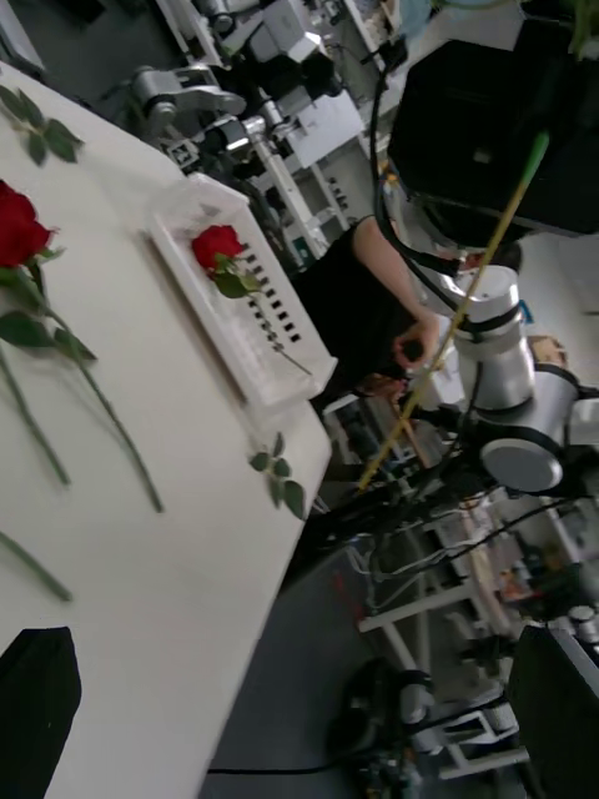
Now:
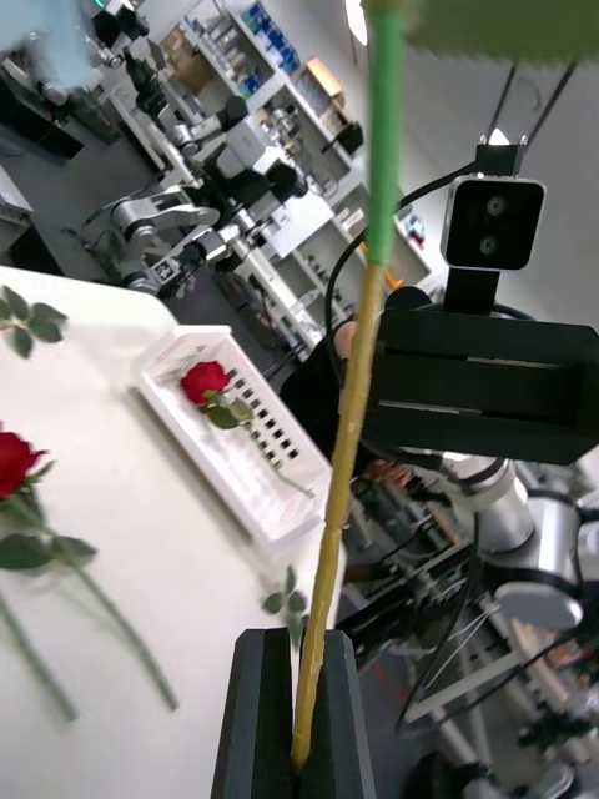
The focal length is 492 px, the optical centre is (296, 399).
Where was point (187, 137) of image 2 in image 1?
[222, 9]
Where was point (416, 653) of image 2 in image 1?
[377, 575]
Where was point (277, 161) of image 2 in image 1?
[315, 50]
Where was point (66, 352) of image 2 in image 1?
[80, 177]
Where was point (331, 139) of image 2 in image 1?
[373, 49]
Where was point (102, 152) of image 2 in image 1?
[125, 25]
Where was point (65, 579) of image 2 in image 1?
[65, 371]
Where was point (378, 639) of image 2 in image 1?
[351, 532]
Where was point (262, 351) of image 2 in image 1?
hidden
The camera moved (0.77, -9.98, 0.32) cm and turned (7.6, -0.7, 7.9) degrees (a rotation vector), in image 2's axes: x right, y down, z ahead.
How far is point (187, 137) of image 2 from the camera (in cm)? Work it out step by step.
Match in image 1: (222, 9)
Lens distortion: too large to triangulate
Depth ~ 217.3 cm
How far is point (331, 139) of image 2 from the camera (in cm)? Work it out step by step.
Match in image 1: (373, 49)
Lens distortion: small
Corrected for the turn = (373, 49) rotated by (-7.6, 0.7, -7.9) degrees = (332, 132)
Disparity in y = 132 - 139 = -7 px, too small to triangulate
Depth ~ 569.4 cm
